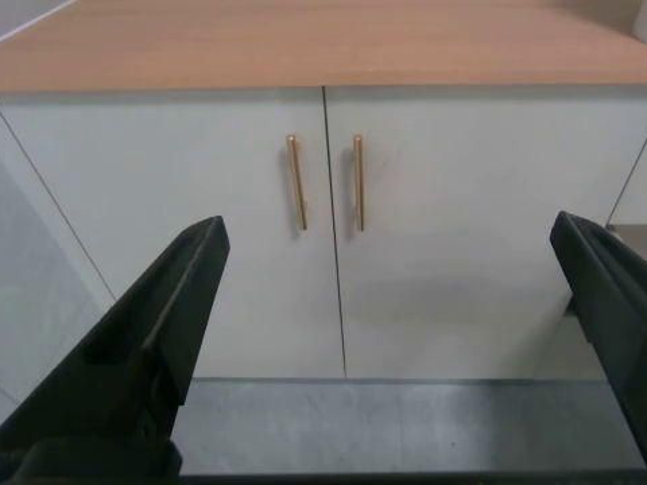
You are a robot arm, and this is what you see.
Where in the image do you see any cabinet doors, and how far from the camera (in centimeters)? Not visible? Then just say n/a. (x=328, y=231), 68 cm
